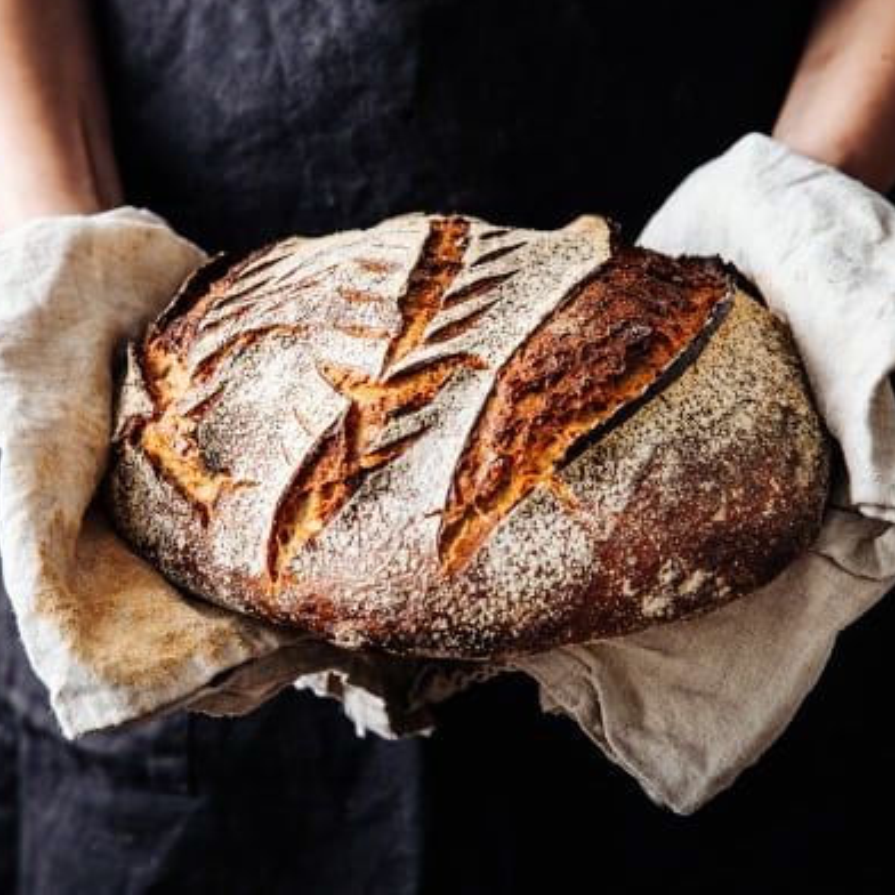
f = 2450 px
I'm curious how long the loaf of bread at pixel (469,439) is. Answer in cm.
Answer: 27.5 cm.
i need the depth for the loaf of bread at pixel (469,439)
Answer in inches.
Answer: 37.0 in.
